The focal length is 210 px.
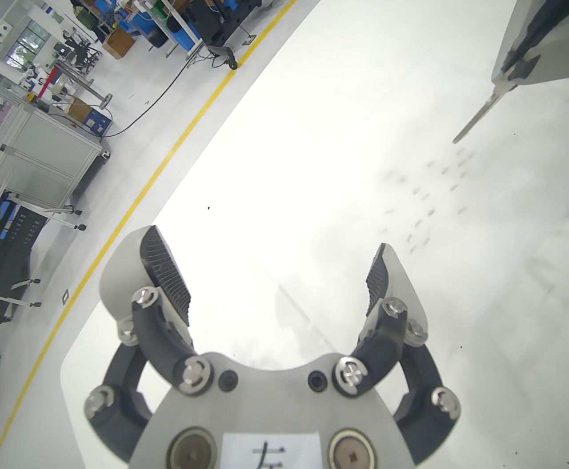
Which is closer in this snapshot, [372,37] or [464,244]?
[464,244]

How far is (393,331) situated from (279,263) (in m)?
0.165

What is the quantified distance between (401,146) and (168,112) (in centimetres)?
253.1

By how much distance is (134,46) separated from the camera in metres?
3.743

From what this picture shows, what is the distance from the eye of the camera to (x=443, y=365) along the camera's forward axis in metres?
0.154

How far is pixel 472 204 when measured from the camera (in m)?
0.175

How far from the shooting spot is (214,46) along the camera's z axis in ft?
5.624

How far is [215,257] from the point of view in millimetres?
276

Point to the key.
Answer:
(478, 117)

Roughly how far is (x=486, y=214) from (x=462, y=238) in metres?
0.029

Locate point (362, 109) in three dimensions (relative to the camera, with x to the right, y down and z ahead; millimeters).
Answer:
(103, -151, 249)

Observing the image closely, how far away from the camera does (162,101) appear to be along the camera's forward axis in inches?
89.16

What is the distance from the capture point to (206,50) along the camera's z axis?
7.201ft

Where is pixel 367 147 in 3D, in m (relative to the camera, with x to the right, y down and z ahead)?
(0.100, -0.097, 0.231)

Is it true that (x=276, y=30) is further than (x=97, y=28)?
No

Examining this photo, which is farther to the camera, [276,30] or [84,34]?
[84,34]

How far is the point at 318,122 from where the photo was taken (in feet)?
0.885

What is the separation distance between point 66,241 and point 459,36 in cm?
329.8
